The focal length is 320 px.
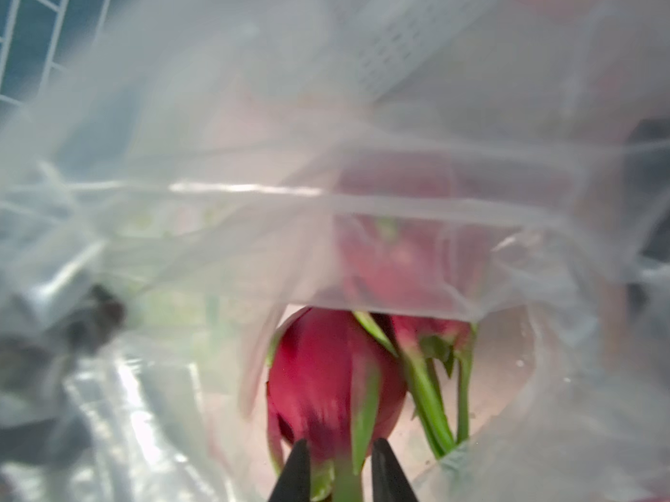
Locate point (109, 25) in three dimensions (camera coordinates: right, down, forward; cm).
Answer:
(-31.9, -29.7, 47.1)

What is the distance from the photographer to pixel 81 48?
459mm

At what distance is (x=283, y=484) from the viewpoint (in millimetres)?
74

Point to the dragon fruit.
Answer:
(325,377)

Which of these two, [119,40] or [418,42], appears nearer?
[418,42]

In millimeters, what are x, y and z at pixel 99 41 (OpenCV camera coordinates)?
(-334, -275, 469)

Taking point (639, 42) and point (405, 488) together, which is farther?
point (639, 42)

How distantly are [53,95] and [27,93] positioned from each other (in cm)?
2.6

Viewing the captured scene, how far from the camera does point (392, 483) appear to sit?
0.246 ft

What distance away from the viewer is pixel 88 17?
17.78 inches

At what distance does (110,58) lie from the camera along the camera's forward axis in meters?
0.473

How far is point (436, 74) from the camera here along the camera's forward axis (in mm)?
259

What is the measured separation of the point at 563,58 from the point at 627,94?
0.043m

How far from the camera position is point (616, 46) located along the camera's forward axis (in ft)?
0.661

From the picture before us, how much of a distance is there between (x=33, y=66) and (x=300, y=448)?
58.5 centimetres

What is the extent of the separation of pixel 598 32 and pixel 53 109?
24.06 inches

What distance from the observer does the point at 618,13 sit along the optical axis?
20.3cm

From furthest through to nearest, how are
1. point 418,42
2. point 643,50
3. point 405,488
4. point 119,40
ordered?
1. point 119,40
2. point 418,42
3. point 643,50
4. point 405,488
